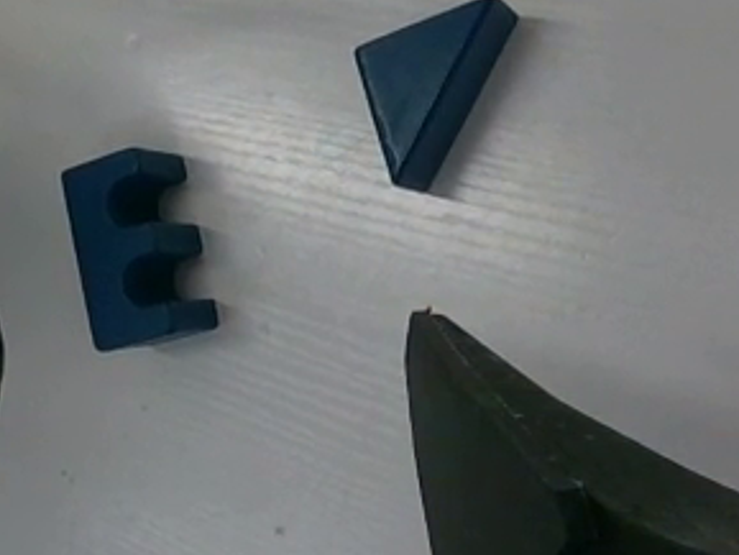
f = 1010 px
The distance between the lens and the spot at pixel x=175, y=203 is 0.33 m.
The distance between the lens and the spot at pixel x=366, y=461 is 0.31 m.
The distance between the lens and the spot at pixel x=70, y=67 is 0.34 m.
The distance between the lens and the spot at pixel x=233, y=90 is 0.32 m.
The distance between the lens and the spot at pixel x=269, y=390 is 0.32 m.
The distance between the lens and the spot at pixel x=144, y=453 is 0.33 m.
